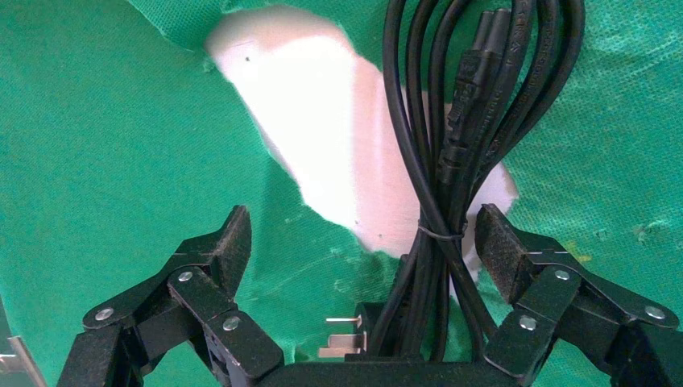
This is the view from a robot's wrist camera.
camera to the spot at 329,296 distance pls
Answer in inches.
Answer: 7
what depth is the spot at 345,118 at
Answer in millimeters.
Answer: 151
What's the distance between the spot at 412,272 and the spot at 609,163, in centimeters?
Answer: 8
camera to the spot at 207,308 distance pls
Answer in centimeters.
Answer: 9
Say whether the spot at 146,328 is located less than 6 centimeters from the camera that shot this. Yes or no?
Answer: no
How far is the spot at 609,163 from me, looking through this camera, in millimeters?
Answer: 122
